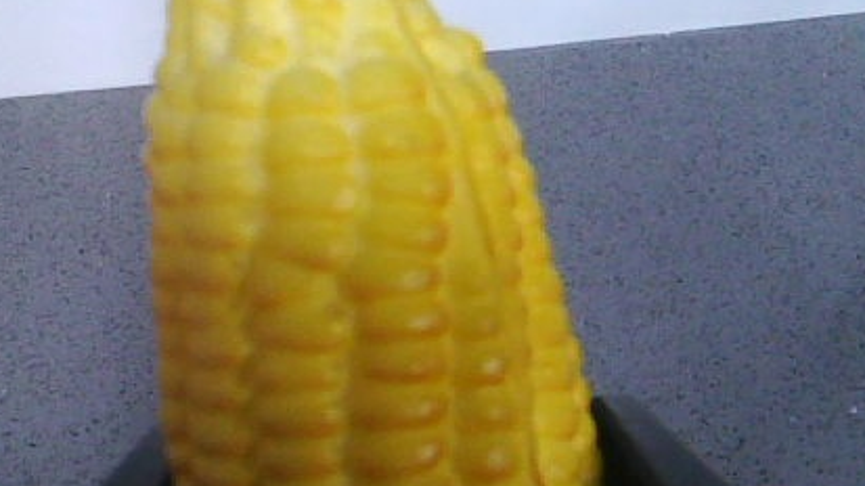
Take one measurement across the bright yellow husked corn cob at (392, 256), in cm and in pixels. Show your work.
Real span ≈ 3.8 cm
Endpoints: (156, 273), (546, 246)
Span in pixels = √((546 − 156)² + (273 − 246)²) = 391 px
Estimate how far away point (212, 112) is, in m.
0.09
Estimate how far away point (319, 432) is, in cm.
9.0
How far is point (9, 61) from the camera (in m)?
0.59
